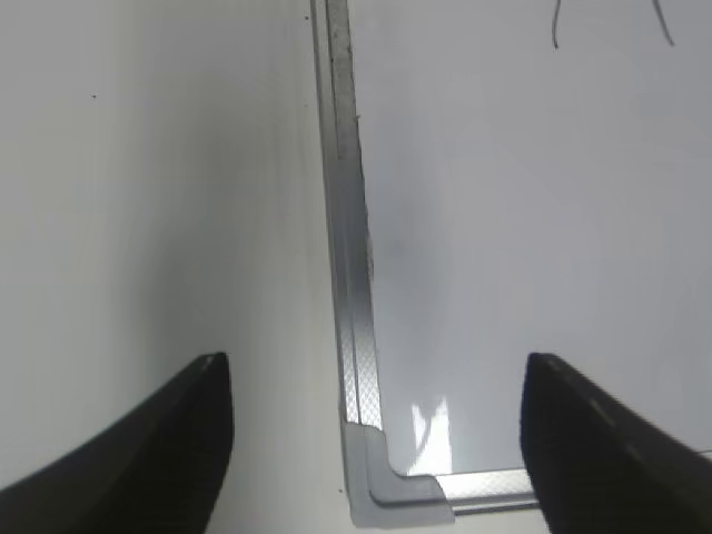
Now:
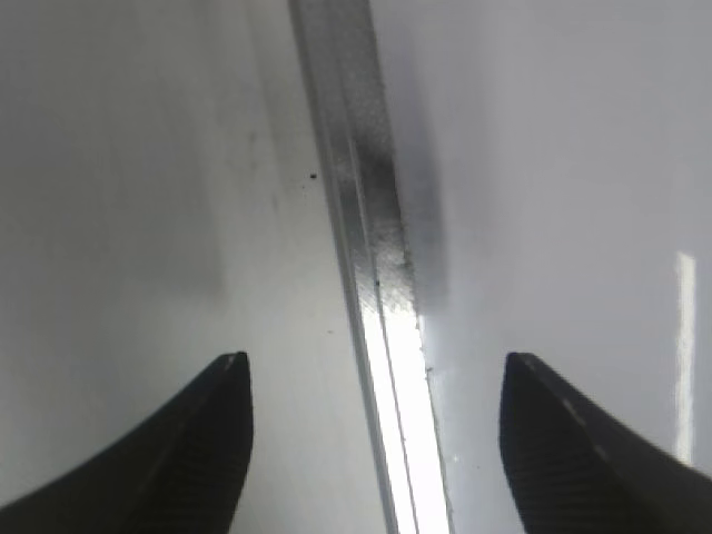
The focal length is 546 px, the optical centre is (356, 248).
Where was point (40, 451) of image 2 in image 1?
[125, 156]
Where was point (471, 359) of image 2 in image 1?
[395, 136]
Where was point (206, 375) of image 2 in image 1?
on the gripper
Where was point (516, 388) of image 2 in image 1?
on the gripper
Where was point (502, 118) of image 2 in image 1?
out of view
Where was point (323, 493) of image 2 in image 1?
[292, 218]
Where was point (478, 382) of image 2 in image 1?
[400, 152]
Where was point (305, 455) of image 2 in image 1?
[283, 188]
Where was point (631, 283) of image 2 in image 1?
[500, 99]
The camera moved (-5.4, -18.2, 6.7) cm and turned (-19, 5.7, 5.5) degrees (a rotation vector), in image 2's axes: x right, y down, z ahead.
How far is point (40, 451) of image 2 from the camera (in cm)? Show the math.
In image 1: (125, 156)
Lens distortion: small
Corrected for the turn = (125, 156) rotated by (19, -5.7, -5.5) degrees = (6, -29)
Shift in y = -29 - 451 = -480 px
Pixels from centre = -29 - 248 = -277 px
Depth = (focal length · move down - pixels from centre · move ahead) / shift = (546 · (-18.2) - (-277) · 6.7) / (-480) = (-9937.2 - (-1855.9)) / (-480) = -8081.3 / (-480) = 16.8 cm
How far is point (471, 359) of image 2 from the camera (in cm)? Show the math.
In image 1: (395, 136)
Lens distortion: small
Corrected for the turn = (395, 136) rotated by (19, -5.7, -5.5) degrees = (320, -75)
Shift in y = -75 - 359 = -434 px
Pixels from centre = -75 - 248 = -323 px
Depth = (focal length · move down - pixels from centre · move ahead) / shift = (546 · (-18.2) - (-323) · 6.7) / (-434) = (-9937.2 - (-2164.1)) / (-434) = -7773.1 / (-434) = 17.9 cm
